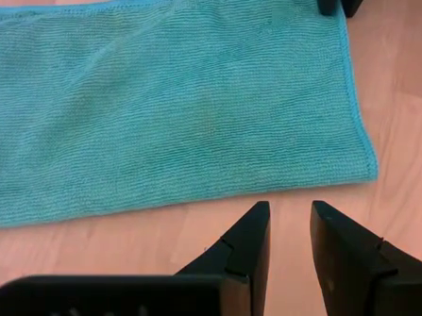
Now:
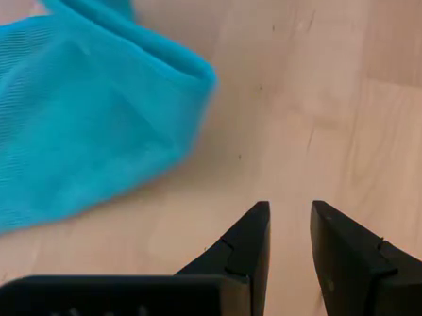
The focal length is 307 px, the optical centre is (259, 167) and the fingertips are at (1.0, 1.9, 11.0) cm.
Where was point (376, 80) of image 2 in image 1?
[409, 95]
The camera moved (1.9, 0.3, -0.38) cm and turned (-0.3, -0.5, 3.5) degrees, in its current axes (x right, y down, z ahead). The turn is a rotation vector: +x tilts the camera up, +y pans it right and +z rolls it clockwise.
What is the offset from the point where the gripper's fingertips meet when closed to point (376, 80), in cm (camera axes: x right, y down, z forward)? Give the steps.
Same point in image 1: (409, 95)
Lens distortion: small
Corrected for the turn = (409, 95) rotated by (0.3, 0.5, -3.5) degrees = (408, 84)
Shift in x = 408 - 376 = 32 px
Pixels from centre = 408 - 259 = 149 px
Depth = (focal length * move right - pixels from centre * move ahead) / shift = (307 * 1.9 - 149 * (-0.38)) / 32 = (583.3 - (-56.62)) / 32 = 639.92 / 32 = 20.0 cm
Right of the camera = (x - centre x) * depth / focal length = (376 - 259) * 20.0 / 307 = 7.6 cm
Down from the camera = (y - centre y) * depth / focal length = (80 - 167) * 20.0 / 307 = -5.7 cm
From the fingertips = (right, down, depth) - fingertips = (7.6, -5.7, 20.0) - (1.0, 1.9, 11.0) = (6.6, -7.6, 9.0) cm
If I closed now, would that point be between the fingertips? no
